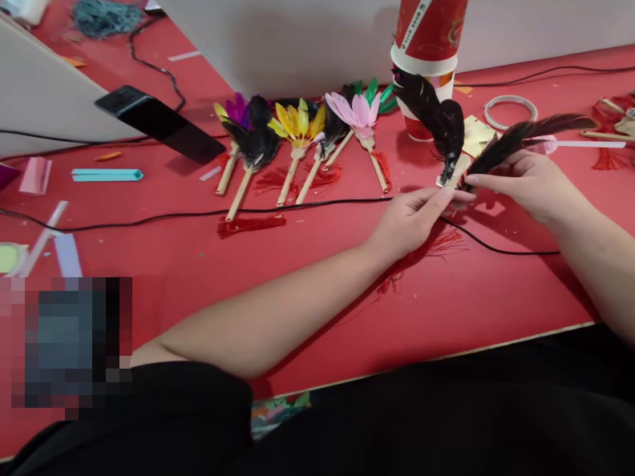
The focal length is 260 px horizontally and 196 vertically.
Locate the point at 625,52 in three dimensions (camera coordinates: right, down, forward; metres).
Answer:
(0.532, -0.448, 0.280)

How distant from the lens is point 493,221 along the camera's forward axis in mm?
309

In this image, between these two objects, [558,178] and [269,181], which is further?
[269,181]

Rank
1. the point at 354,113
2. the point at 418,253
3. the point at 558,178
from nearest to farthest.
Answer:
1. the point at 558,178
2. the point at 418,253
3. the point at 354,113

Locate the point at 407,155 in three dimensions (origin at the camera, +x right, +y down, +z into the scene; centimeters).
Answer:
(13.7, -17.5, 38.8)

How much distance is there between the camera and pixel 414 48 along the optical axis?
0.705ft

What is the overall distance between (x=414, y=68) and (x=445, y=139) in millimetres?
104

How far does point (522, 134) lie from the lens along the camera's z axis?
0.21m

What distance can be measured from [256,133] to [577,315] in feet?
1.92

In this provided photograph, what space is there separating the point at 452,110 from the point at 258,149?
34.1 centimetres

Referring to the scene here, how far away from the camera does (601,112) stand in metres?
0.28

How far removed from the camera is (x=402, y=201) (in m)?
0.28

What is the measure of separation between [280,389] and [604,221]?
17.42 inches

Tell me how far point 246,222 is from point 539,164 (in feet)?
1.34

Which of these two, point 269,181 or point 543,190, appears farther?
point 269,181

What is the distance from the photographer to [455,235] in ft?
1.05

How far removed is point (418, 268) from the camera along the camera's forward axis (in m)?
0.33

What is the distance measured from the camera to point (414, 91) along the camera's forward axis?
0.695 feet

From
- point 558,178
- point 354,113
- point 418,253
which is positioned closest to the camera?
point 558,178

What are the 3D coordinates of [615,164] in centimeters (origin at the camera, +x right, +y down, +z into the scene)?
(43.8, -14.7, 25.8)

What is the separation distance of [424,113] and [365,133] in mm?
212

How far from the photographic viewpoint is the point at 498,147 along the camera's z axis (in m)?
0.23
